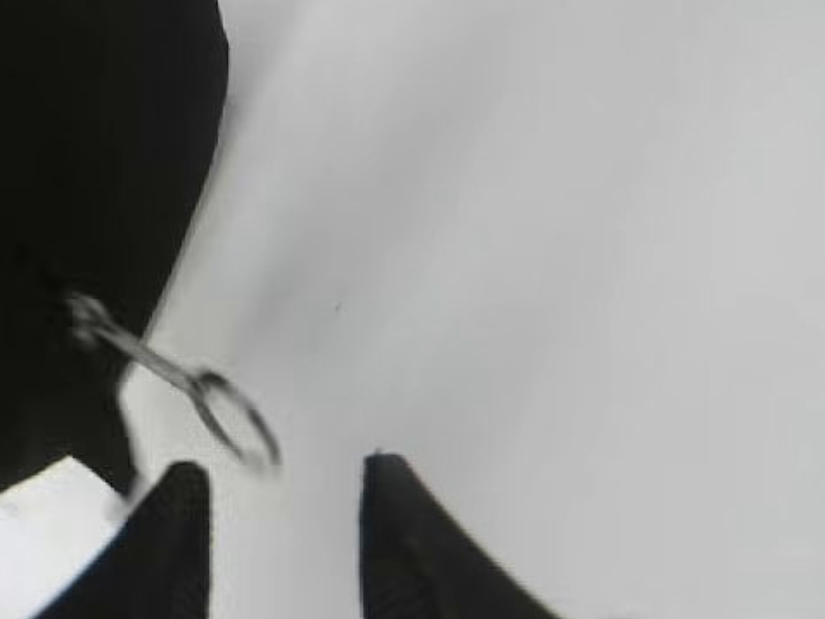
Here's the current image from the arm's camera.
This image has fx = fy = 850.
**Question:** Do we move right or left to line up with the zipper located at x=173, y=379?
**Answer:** Left.

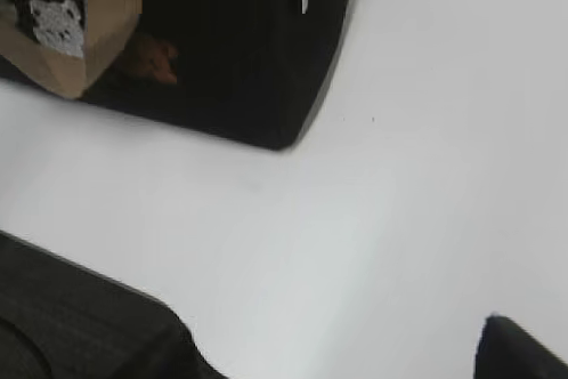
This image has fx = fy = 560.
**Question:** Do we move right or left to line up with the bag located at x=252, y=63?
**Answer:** Left.

